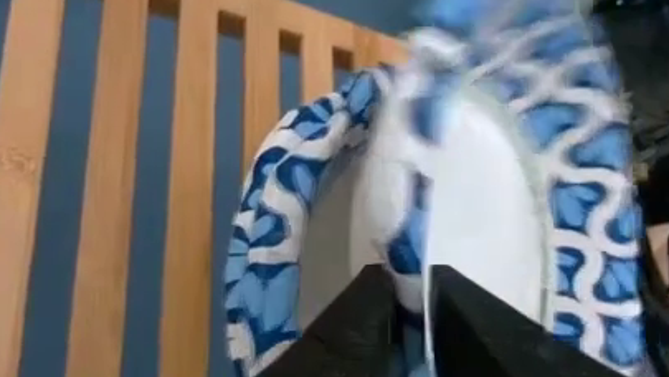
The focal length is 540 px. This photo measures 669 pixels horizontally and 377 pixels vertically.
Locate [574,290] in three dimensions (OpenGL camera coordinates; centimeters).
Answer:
(8.4, -3.6, -18.2)

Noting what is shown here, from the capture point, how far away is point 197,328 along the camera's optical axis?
18.7 cm

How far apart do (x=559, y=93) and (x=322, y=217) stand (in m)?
0.10

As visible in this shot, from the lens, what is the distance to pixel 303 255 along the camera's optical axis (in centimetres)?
14.1

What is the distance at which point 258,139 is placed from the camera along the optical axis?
8.77 inches

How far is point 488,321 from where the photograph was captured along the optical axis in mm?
78

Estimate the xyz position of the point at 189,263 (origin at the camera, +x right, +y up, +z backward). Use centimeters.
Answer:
(-5.1, -2.7, -19.2)

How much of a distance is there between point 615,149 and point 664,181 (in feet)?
1.47

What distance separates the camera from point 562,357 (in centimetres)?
6.5

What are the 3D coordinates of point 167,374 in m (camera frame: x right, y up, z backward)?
(-0.055, -0.061, -0.178)

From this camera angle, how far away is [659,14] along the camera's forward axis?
269.0 centimetres

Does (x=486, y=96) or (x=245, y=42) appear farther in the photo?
(x=245, y=42)

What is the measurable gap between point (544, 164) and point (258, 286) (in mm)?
114

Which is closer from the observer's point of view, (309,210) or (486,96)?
(309,210)

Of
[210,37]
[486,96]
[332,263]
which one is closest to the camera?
[332,263]

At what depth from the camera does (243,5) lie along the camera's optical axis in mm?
233

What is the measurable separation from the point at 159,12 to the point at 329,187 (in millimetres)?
124

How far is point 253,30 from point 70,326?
13.8 cm

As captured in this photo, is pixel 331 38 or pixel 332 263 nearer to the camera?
pixel 332 263

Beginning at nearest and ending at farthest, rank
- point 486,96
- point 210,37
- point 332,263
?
point 332,263 → point 486,96 → point 210,37

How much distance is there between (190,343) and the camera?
18.4cm

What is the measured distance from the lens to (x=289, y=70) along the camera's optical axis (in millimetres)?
252

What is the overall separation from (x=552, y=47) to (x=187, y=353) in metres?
0.16
